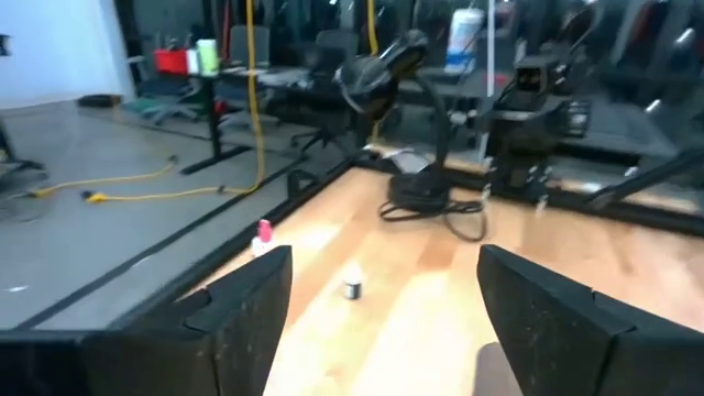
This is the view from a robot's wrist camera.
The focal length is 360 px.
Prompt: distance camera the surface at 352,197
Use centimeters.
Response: about 71.4 cm

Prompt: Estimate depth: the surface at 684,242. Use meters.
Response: about 0.615 m

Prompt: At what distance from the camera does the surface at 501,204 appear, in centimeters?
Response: about 72.0 cm

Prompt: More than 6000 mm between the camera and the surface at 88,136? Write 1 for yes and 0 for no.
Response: 0

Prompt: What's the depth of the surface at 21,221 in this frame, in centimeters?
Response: about 208.1 cm

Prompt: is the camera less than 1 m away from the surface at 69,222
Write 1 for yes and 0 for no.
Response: 0

